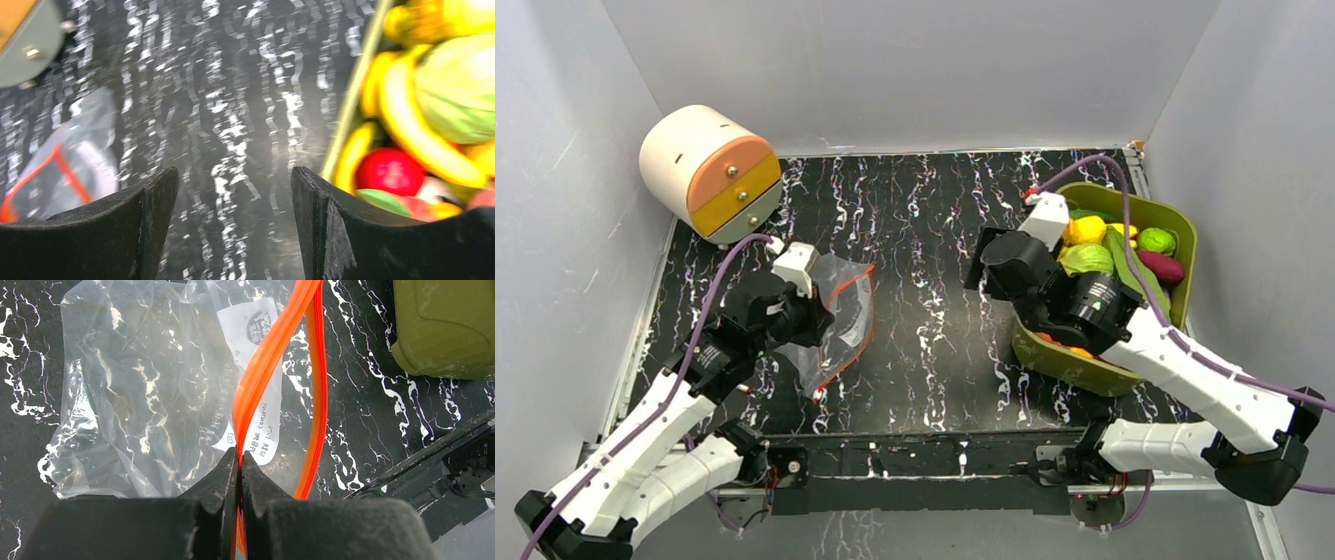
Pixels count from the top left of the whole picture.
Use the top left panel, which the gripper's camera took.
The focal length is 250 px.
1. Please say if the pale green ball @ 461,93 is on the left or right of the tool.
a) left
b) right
b
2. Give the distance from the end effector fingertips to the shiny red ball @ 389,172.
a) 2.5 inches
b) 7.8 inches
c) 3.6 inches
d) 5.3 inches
b
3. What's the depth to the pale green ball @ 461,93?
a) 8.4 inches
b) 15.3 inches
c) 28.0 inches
a
